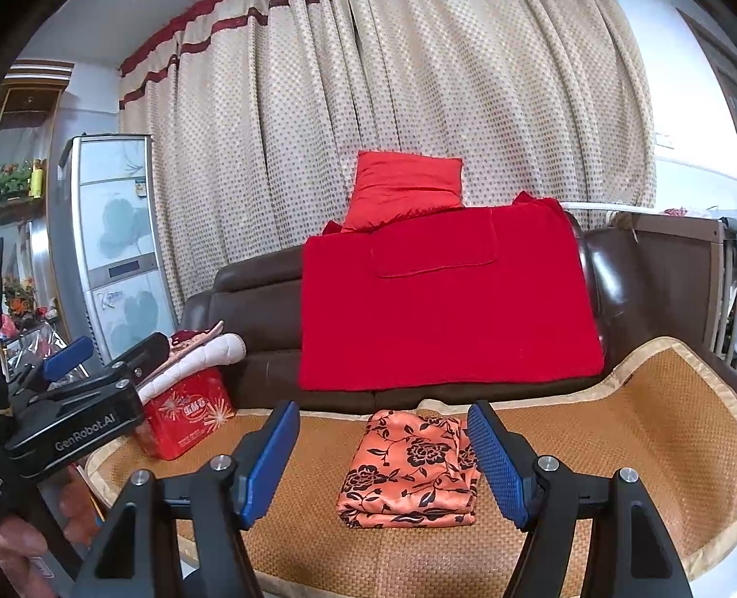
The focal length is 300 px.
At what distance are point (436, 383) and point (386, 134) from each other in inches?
39.75

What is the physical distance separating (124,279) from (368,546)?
1.48m

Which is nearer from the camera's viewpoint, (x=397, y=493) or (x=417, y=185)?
(x=397, y=493)

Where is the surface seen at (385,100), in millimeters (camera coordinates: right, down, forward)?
(66, -855, 1076)

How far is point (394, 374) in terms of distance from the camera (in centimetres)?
76.7

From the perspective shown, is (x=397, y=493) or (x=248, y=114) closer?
(x=397, y=493)

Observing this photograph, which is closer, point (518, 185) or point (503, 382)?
point (503, 382)

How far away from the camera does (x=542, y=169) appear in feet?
3.22

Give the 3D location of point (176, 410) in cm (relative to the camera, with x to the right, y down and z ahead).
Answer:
(-54.3, 30.1, 67.0)

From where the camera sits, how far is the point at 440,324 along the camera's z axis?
0.78m

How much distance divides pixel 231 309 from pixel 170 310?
0.63 metres

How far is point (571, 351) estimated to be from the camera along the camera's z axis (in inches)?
25.90

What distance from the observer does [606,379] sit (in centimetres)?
59.6

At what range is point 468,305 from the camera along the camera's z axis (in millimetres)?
770

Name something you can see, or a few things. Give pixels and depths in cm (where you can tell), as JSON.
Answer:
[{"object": "red blanket", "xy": [442, 299], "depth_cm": 79.3}, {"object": "wooden crib", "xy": [690, 270]}, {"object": "red box", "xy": [189, 411], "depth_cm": 70.7}, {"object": "woven mat", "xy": [618, 440], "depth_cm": 38.8}, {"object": "red pillow", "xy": [403, 187], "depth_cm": 103.0}]

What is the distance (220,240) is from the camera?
51.28 inches

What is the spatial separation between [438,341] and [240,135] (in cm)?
122.4

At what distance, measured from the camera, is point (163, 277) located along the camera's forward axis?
1335 mm
